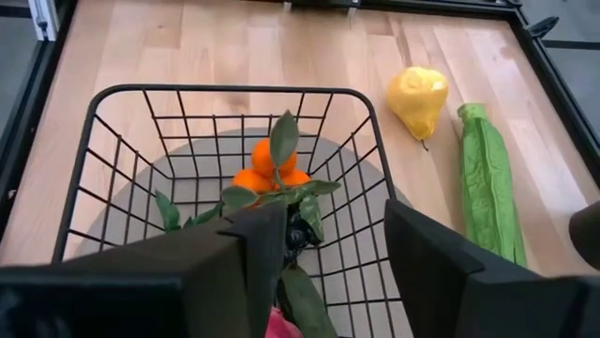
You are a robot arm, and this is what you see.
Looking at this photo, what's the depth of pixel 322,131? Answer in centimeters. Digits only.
40
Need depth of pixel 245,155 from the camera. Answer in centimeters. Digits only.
34
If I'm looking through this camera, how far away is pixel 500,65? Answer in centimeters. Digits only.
51
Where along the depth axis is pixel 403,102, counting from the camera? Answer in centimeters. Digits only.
39
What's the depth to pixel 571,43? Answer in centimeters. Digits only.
216
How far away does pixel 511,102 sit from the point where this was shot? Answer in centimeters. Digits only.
48
